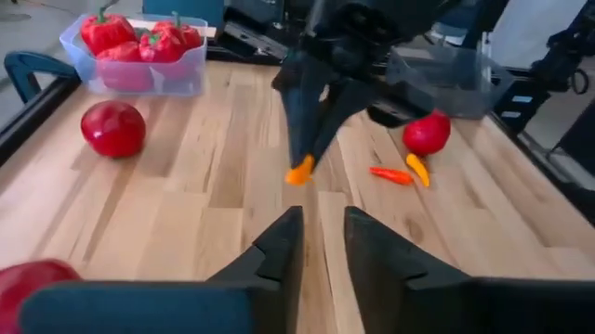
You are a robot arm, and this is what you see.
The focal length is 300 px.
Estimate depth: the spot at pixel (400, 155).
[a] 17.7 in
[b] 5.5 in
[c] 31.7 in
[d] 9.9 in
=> a
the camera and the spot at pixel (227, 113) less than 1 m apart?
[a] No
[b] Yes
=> b
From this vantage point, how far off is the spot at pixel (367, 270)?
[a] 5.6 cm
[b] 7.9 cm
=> b
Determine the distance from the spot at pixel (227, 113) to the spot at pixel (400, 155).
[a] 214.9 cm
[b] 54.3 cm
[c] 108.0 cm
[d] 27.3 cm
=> d
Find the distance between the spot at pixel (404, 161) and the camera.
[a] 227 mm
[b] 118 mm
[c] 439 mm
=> c
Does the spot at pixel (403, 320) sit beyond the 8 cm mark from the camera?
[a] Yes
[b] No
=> b
